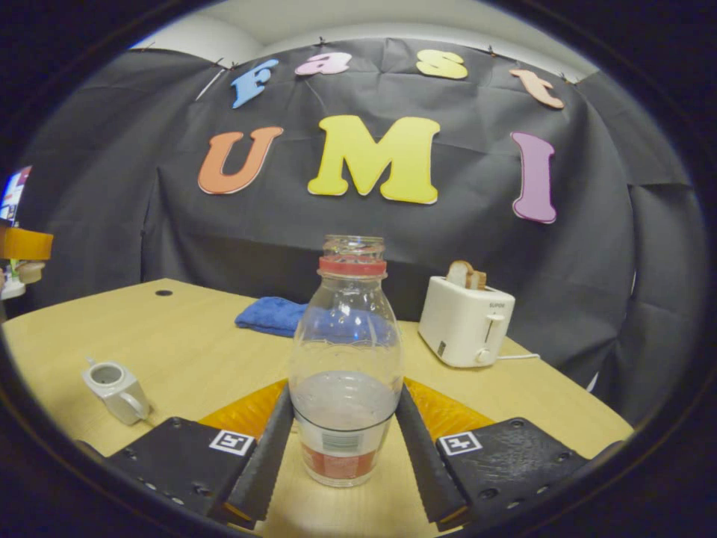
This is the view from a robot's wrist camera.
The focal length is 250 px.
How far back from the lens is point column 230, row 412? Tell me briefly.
Close to 77mm.
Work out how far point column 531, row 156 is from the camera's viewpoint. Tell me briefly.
It's about 497mm away.
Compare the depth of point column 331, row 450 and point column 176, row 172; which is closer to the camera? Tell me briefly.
Point column 331, row 450.
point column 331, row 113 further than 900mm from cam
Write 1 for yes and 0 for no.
0
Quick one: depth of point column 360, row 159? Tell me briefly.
Roughly 632mm.
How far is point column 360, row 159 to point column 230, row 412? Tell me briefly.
~707mm
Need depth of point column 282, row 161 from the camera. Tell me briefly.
Somewhere near 678mm.
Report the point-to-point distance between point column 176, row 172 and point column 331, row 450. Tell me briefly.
Just about 1186mm.
